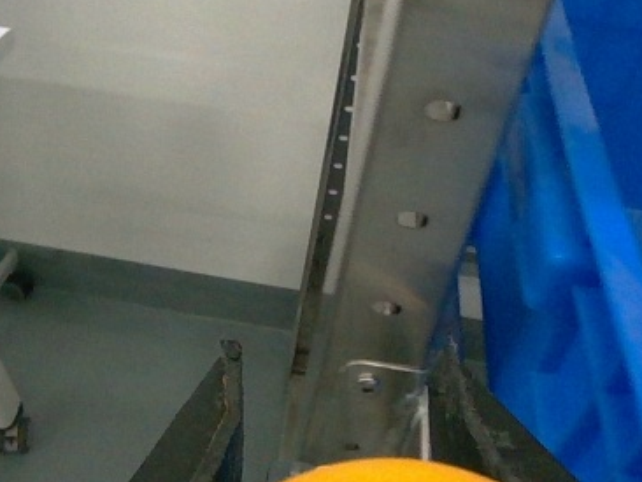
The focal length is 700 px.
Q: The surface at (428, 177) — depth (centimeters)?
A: roughly 27.4 cm
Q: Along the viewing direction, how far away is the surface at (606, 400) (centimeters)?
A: roughly 21.3 cm
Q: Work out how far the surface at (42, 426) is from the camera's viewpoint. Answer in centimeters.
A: roughly 115.3 cm
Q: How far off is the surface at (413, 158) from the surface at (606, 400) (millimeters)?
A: roughly 107 mm
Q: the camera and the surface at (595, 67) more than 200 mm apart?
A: yes
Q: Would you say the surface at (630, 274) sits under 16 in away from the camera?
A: yes
